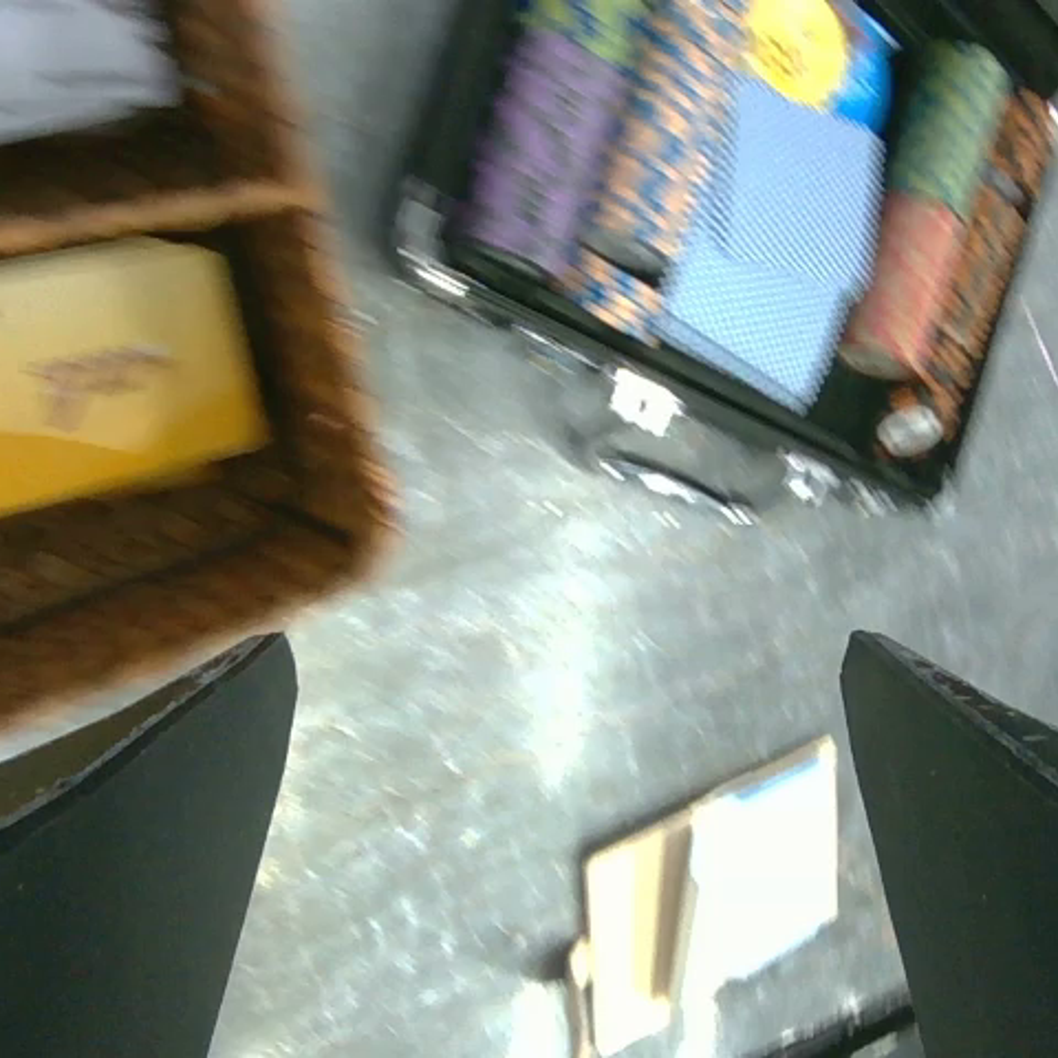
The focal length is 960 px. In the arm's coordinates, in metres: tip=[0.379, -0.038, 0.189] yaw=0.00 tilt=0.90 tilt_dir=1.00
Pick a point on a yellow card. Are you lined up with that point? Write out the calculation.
Yellow card: at (3, 386)
Where the gripper would land if it went straight down: (245, 514)
Gap right in the image ≈ -0.063 m
Gap up in the image ≈ 0.040 m
Image right, in the arm's axes = (cos(yaw), sin(yaw)) = (cos(0.00), sin(0.00)) = (1.000, 0.000)
Image up, in the arm's axes = (-sin(yaw), cos(yaw)) = (0.000, 1.000)
Move = gap right × image right + gap up × image up = -0.063 × (1.000, 0.000) + 0.040 × (0.000, 1.000) = (-0.063, 0.040) m
New position = tip + move = (0.379, -0.038) + (-0.063, 0.040) = (0.316, 0.002) m
Length of the move = √((-0.063)² + 0.040²) = 0.075 m
Lined up (within 0.02 m)? 0.075 ≥ 0.02, so no
